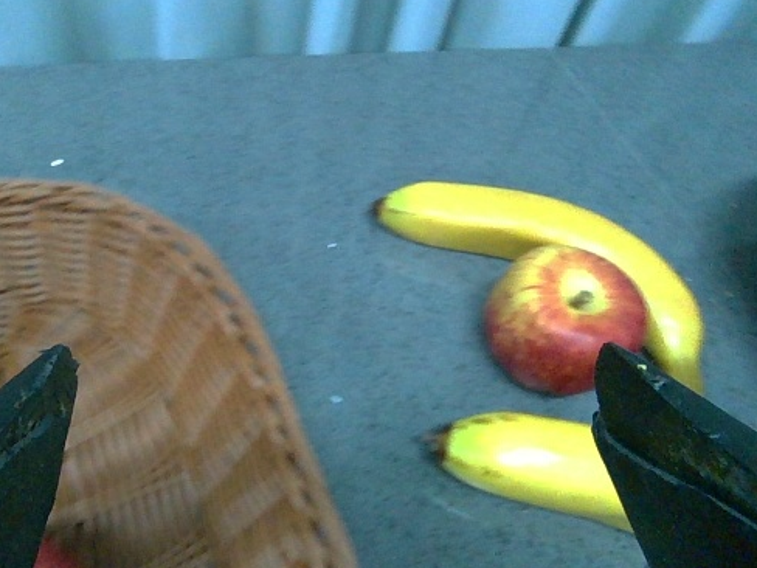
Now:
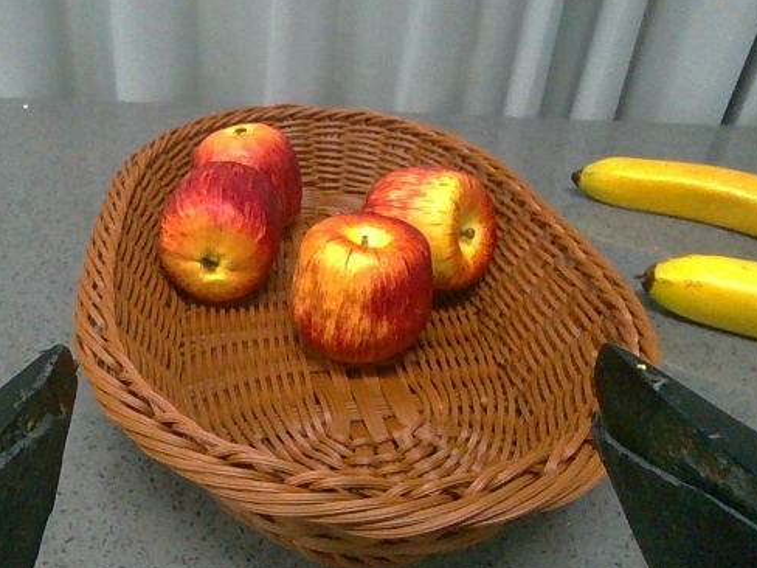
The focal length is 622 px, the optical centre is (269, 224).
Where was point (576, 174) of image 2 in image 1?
[376, 206]
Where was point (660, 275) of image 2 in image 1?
[458, 459]
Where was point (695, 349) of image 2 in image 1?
[494, 556]
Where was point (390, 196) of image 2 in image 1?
hidden
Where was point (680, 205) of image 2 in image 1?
[499, 249]
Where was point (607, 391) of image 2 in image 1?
on the gripper
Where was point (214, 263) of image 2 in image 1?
out of view
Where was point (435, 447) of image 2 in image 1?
out of view
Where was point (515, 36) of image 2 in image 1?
out of view
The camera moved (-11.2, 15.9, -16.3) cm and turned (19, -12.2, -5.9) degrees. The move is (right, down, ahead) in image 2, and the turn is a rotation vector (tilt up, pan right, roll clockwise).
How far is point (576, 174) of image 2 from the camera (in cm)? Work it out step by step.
Same point in image 1: (376, 206)
Lens distortion: small
Corrected for the turn = (376, 206) rotated by (-19, 12.2, 5.9) degrees = (520, 445)
Shift in y = 445 - 174 = 271 px
Pixels from centre = 445 - 224 = 221 px
Depth = (focal length * move down - pixels from centre * move ahead) / shift = (622 * 15.9 - 221 * (-16.3)) / 271 = (9889.8 - (-3602.3)) / 271 = 13492.1 / 271 = 49.8 cm
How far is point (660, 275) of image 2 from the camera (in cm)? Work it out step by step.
Same point in image 1: (458, 459)
Lens distortion: small
Corrected for the turn = (458, 459) rotated by (-19, 12.2, 5.9) degrees = (636, 821)
Shift in y = 821 - 275 = 546 px
Pixels from centre = 821 - 224 = 597 px
Depth = (focal length * move down - pixels from centre * move ahead) / shift = (622 * 15.9 - 597 * (-16.3)) / 546 = (9889.8 - (-9731.1)) / 546 = 19620.9 / 546 = 35.9 cm
